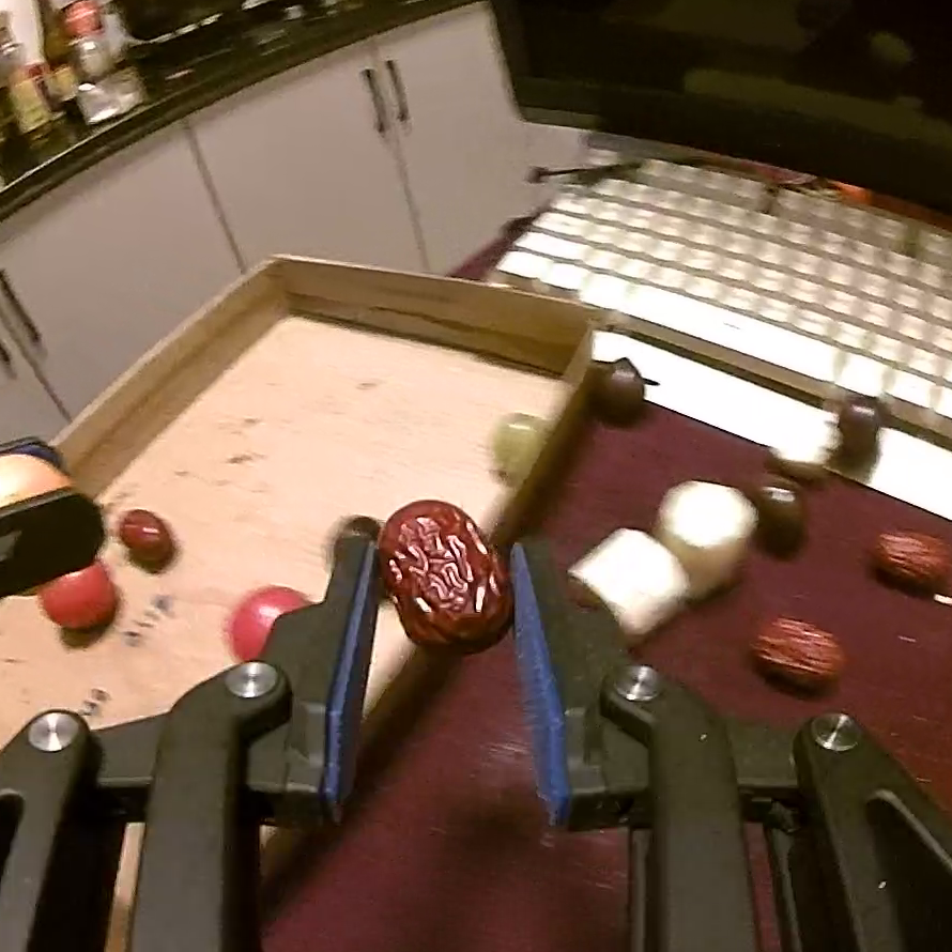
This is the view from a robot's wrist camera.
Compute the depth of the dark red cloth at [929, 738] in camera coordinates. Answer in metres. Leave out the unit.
0.147
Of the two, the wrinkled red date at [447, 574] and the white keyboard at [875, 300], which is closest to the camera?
wrinkled red date
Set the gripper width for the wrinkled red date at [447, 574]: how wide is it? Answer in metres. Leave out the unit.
0.021
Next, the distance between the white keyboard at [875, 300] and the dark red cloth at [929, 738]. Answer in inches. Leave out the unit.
7.8
